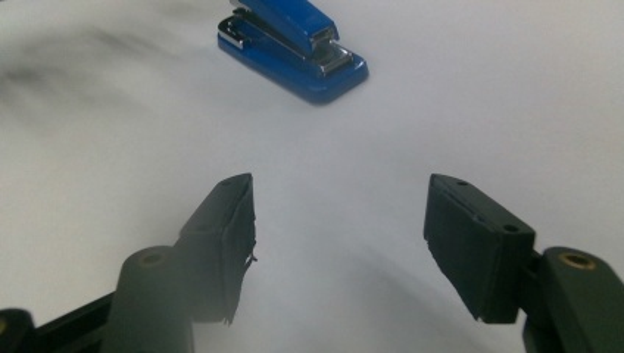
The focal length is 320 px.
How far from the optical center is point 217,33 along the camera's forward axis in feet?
0.93

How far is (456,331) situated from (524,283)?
0.06 meters

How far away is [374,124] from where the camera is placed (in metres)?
0.19

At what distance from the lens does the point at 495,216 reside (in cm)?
7.2

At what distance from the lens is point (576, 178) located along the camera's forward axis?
0.15m

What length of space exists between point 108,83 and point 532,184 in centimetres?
29.3

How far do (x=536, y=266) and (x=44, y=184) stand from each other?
0.24 meters

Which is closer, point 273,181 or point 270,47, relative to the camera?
point 273,181

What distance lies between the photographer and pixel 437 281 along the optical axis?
5.03 inches

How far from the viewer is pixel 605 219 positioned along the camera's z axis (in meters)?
0.14

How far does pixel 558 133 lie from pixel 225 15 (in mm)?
285

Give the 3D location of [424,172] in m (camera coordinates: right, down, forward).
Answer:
(0.057, -0.002, 0.162)

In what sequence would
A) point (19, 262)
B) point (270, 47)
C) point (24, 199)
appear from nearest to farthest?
point (19, 262) < point (24, 199) < point (270, 47)

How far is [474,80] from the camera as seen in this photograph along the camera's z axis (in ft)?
0.67

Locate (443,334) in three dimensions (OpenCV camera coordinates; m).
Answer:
(0.048, 0.058, 0.116)

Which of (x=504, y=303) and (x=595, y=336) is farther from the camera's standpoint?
(x=504, y=303)

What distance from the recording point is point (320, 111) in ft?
0.66

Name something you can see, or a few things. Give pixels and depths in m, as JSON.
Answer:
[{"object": "stapler", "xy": [295, 46], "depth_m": 0.214}]
